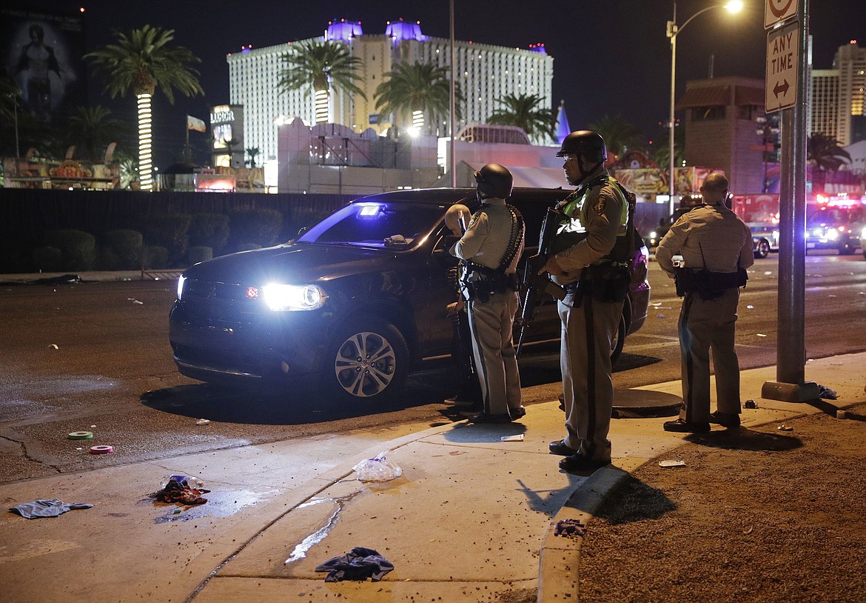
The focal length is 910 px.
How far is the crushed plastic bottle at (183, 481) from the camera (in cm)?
571.9
